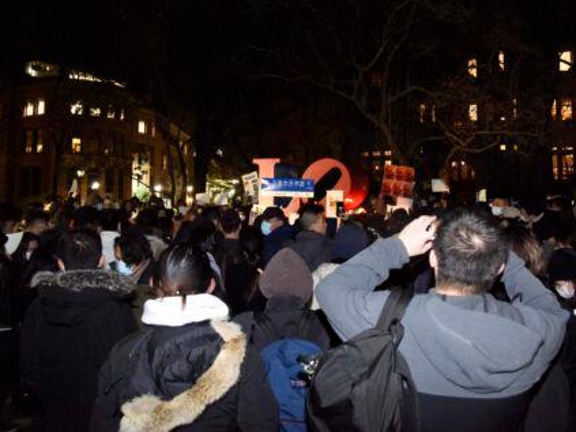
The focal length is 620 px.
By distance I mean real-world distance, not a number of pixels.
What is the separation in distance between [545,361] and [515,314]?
0.86ft

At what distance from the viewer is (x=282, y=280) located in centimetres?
423

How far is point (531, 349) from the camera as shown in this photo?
7.41 ft

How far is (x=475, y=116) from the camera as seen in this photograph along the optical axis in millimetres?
22928

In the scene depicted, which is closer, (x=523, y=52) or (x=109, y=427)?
(x=109, y=427)

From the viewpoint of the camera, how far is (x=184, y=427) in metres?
2.79

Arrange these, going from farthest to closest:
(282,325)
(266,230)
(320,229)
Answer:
(266,230) → (320,229) → (282,325)

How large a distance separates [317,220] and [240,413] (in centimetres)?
479

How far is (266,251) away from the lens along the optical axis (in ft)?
26.4

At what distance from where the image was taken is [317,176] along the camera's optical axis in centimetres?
1603

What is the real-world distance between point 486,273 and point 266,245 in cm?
588

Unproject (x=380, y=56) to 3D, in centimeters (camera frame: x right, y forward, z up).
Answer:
(328, 2179, 564)

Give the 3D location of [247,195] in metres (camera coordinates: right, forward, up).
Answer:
(-0.99, 15.15, 0.50)

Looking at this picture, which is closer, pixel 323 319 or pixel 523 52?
pixel 323 319

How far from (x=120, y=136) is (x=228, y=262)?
6069 cm

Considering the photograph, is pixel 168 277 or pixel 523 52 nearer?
pixel 168 277

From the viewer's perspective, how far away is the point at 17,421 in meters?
6.84

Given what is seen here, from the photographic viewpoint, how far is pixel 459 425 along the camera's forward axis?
2314 mm

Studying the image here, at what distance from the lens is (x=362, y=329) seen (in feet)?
7.95

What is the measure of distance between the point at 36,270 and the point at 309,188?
29.4 ft

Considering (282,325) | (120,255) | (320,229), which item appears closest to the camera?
(282,325)

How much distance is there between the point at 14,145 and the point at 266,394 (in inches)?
949

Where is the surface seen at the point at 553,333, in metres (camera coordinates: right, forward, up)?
(1.05, 2.41, -0.47)
